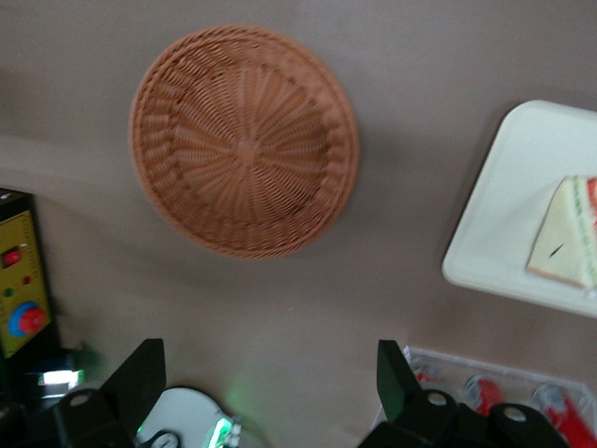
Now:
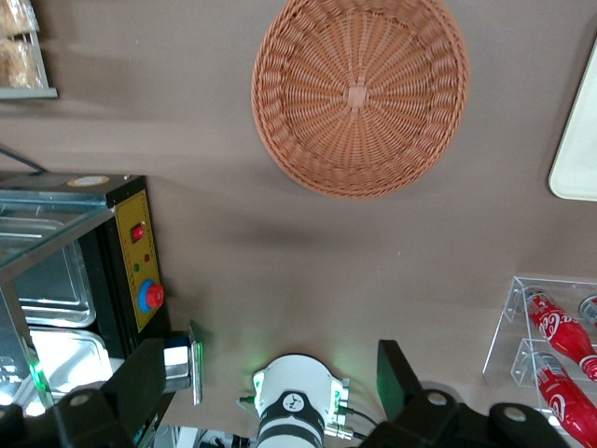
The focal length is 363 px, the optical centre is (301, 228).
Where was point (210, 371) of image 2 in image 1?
hidden
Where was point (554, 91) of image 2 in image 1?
[454, 176]
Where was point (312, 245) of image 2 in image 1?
[205, 287]
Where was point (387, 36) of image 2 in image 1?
[283, 95]
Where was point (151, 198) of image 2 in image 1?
[38, 217]
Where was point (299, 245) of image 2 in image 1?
[191, 286]
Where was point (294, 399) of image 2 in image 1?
[167, 440]
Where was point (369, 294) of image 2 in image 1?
[261, 342]
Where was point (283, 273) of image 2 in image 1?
[175, 310]
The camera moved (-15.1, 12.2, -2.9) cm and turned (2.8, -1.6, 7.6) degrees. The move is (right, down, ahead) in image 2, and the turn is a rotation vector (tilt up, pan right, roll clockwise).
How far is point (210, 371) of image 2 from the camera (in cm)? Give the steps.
In image 1: hidden, so can't triangulate
Depth ≈ 78.2 cm
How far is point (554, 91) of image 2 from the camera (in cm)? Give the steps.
In image 1: (454, 176)
Lens distortion: small
Corrected for the turn = (454, 176) rotated by (-2.8, 1.6, -7.6) degrees = (458, 173)
Disparity in x = 458 − 554 = -96 px
Pixels from centre = 458 − 301 = 157 px
Depth = (focal length × move right − pixels from centre × move ahead) / disparity = (363 × (-15.1) − 157 × (-2.9)) / (-96) = (-5481.3 − (-455.3)) / (-96) = -5026 / (-96) = 52.4 cm
